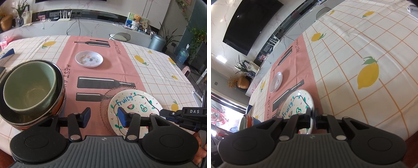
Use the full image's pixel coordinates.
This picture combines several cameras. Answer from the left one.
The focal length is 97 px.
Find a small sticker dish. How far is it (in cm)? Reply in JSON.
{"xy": [89, 61], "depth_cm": 32.3}
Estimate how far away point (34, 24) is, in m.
0.995
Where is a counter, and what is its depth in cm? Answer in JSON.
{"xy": [161, 72], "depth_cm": 39.6}
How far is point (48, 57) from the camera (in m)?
0.303
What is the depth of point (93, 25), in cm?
121.6
